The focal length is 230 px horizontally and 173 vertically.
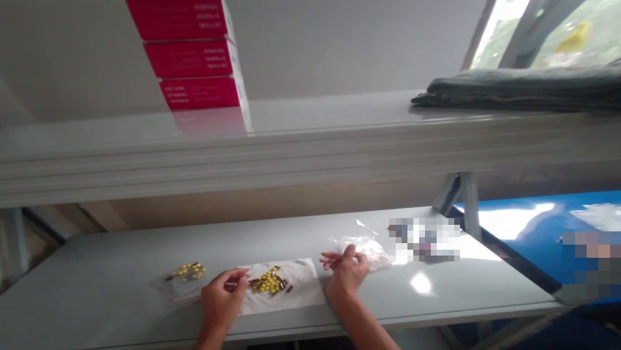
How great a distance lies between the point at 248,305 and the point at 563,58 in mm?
720

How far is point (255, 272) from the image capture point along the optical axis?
47.0 centimetres

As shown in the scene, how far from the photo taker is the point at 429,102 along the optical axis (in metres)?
0.236

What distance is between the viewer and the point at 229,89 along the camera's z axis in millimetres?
358

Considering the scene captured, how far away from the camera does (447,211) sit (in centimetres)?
74.3

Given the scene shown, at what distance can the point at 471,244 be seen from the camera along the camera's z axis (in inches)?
22.38

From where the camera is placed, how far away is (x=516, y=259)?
51.4 centimetres

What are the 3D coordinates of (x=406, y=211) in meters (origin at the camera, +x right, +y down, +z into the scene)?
(0.288, 0.154, 0.718)

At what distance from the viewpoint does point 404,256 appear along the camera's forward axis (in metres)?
0.529

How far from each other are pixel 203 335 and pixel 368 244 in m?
0.410

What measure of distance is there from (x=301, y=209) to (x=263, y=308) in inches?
22.99

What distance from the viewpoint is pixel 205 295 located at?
35.8cm

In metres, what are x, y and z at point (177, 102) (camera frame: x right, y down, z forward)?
(-0.196, -0.139, 0.355)

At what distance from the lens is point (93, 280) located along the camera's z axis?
45.8 cm

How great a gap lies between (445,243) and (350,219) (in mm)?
237

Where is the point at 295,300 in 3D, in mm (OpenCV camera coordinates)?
(-29, 321, 406)
